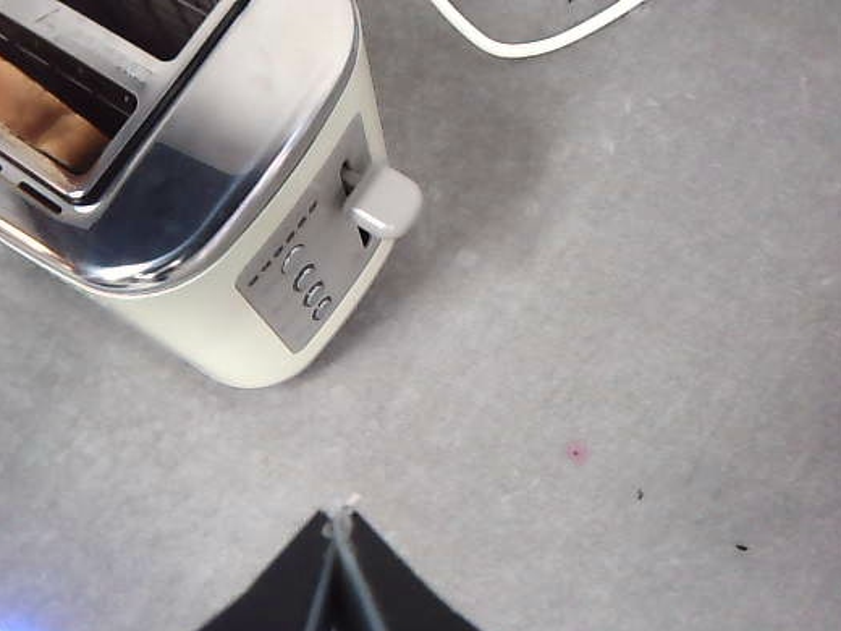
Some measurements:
If the hand keeps moving straight where it points, how far until the fingertips are level with the button at (295, 254)? A rough figure will do. 18 cm
Would the hand remain short of the toaster at (180, 154) following a 10 cm forward move along its axis? (Y/N) Y
What left-right and up-down translation of the end effector aligns it with the toaster at (180, 154), leaving depth alone? A rough figure will do. 6 cm to the left / 6 cm up
Could you tell me how far to the left or right the button at (295, 254) is from the fingers? A rough figure will do. 2 cm to the left
up/down in my cam frame to face the button at (295, 254) Up
